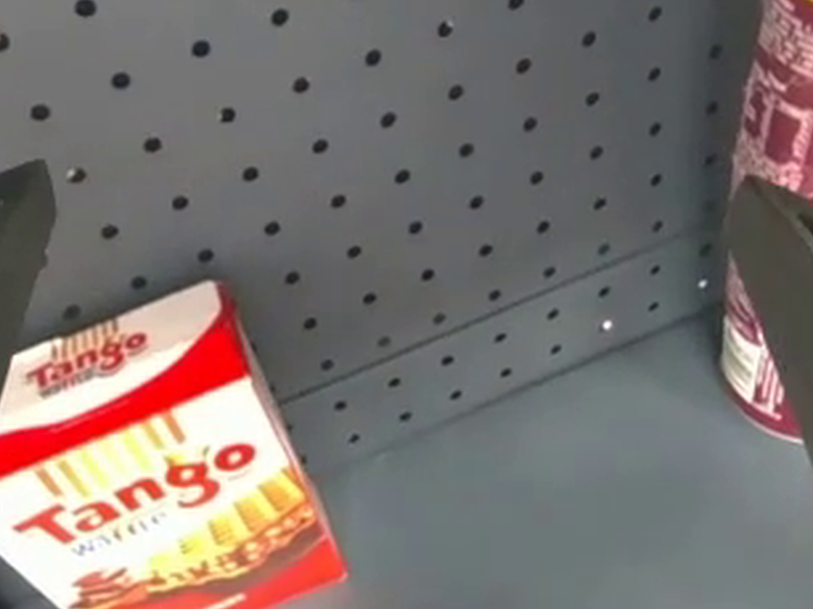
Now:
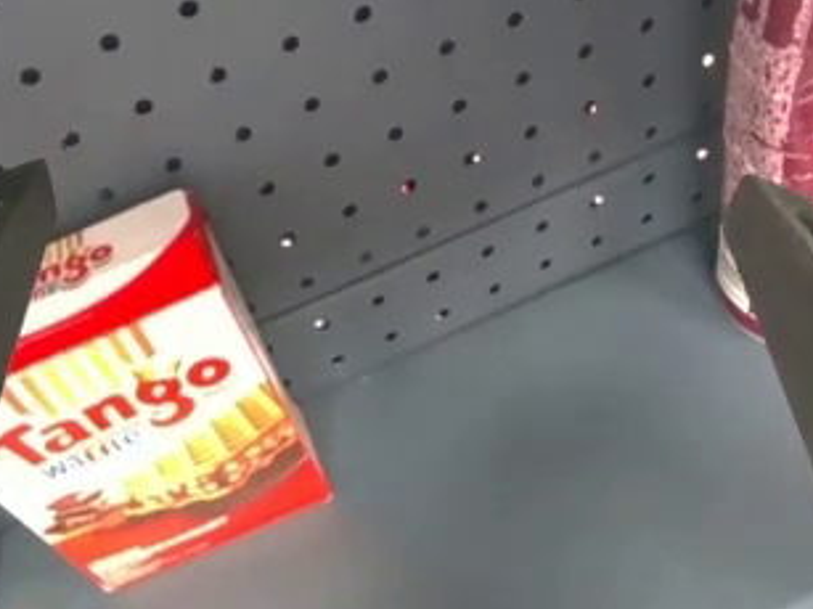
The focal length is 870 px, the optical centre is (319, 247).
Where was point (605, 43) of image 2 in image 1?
[614, 145]
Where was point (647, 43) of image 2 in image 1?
[655, 145]
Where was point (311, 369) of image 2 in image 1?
[327, 448]
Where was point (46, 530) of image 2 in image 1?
[70, 606]
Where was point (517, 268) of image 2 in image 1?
[528, 353]
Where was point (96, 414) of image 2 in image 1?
[127, 496]
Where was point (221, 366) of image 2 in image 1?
[246, 451]
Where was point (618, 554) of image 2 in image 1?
out of view
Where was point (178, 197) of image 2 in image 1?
[210, 287]
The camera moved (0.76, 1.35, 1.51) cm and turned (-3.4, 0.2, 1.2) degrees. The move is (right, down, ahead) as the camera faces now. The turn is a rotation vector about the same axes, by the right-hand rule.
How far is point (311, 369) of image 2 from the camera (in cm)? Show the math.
Match in image 1: (327, 448)
Lens distortion: small
With the camera's turn undone = (327, 448) rotated by (3.4, -0.2, -1.2) degrees = (328, 394)
Parallax in y = 394 - 369 = 25 px
Pixels from centre = 394 - 247 = 147 px
Depth = (focal length × move down - pixels from centre × move ahead) / parallax = (870 × 1.35 - 147 × 1.51) / 25 = (1174.5 - 221.97) / 25 = 952.53 / 25 = 38.1 cm
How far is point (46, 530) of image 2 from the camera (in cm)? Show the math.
Match in image 1: (70, 606)
Lens distortion: small
With the camera's turn undone = (70, 606) rotated by (3.4, -0.2, -1.2) degrees = (79, 552)
Parallax in x = 79 - 46 = 33 px
Pixels from centre = 79 - 319 = -240 px
Depth = (focal length × move right - pixels from centre × move ahead) / parallax = (870 × 0.76 - (-240) × 1.51) / 33 = (661.2 - (-362.4)) / 33 = 1023.6 / 33 = 31.0 cm
